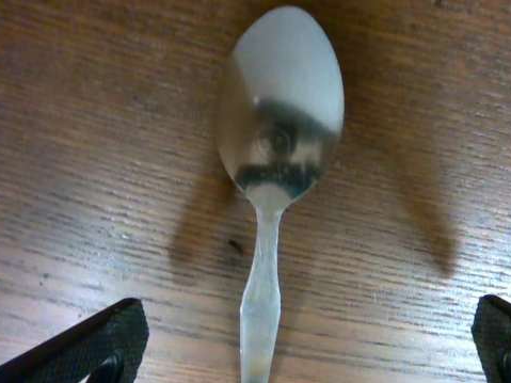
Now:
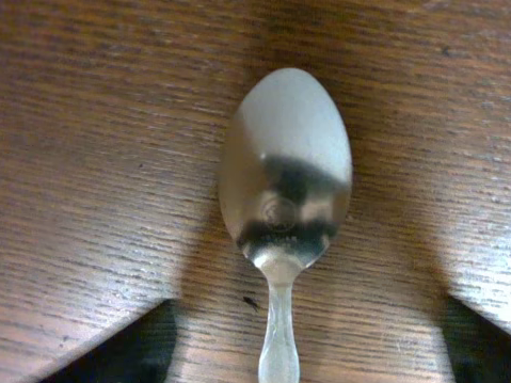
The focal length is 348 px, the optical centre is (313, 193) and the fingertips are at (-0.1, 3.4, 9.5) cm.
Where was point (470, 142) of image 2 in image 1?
[456, 95]
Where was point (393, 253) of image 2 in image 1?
[376, 202]
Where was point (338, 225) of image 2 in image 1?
[325, 168]
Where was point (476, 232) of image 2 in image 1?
[455, 185]
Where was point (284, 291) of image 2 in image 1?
[272, 226]
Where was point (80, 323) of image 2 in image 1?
[62, 261]
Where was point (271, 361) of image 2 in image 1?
[254, 297]
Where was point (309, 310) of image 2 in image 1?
[292, 256]
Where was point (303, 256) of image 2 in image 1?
[292, 189]
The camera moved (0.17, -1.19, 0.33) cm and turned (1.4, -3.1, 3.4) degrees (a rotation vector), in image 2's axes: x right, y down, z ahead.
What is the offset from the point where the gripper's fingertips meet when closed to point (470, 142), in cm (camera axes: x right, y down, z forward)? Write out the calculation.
In image 1: (456, 95)
Lens distortion: small
Corrected for the turn = (456, 95) rotated by (-1.4, 3.1, -3.4) degrees = (471, 93)
Parallax in y = 93 - 142 = -49 px
Pixels from centre = 93 - 193 = -100 px
Depth = (focal length × move down - pixels from centre × move ahead) / parallax = (348 × (-1.19) - (-100) × 0.33) / (-49) = (-414.12 - (-33)) / (-49) = -381.12 / (-49) = 7.8 cm
Right of the camera = (x - centre x) × depth / focal length = (470 - 313) × 7.8 / 348 = 3.5 cm
Down from the camera = (y - centre y) × depth / focal length = (142 - 193) × 7.8 / 348 = -1.1 cm
Offset = (right, down, depth) - fingertips = (3.5, -1.1, 7.8) - (-0.1, 3.4, 9.5) = (3.6, -4.5, -1.7) cm
Between the fingers? no
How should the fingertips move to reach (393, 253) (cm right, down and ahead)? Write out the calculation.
In image 1: (376, 202)
Lens distortion: small
Corrected for the turn = (376, 202) rotated by (-1.4, 3.1, -3.4) degrees = (396, 206)
Parallax in y = 206 - 253 = -47 px
Pixels from centre = 206 - 193 = 13 px
Depth = (focal length × move down - pixels from centre × move ahead) / parallax = (348 × (-1.19) - 13 × 0.33) / (-47) = (-414.12 - 4.29) / (-47) = -418.41 / (-47) = 8.9 cm
Right of the camera = (x - centre x) × depth / focal length = (393 - 313) × 8.9 / 348 = 2.0 cm
Down from the camera = (y - centre y) × depth / focal length = (253 - 193) × 8.9 / 348 = 1.5 cm
Offset = (right, down, depth) - fingertips = (2.0, 1.5, 8.9) - (-0.1, 3.4, 9.5) = (2.1, -1.9, -0.6) cm
Between the fingers? no
